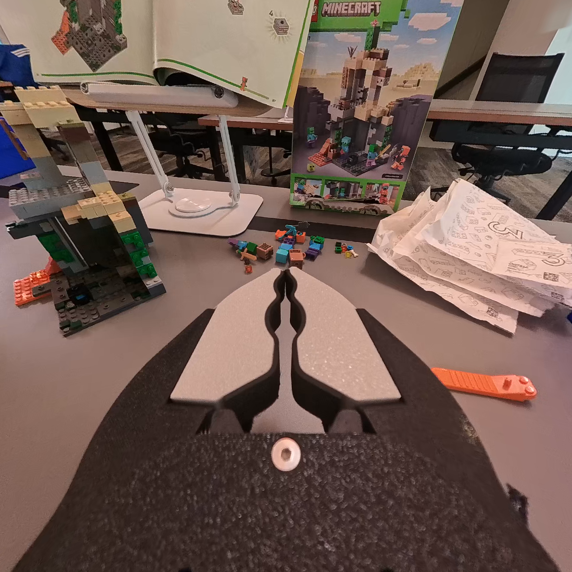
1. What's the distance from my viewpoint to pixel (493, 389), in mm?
188 mm
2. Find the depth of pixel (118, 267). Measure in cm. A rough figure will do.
30 cm
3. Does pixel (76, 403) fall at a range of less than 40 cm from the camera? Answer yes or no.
yes
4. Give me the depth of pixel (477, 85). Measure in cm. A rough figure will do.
439 cm
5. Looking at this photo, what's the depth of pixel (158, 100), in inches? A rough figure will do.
12 in
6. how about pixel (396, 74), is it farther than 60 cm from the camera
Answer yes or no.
no
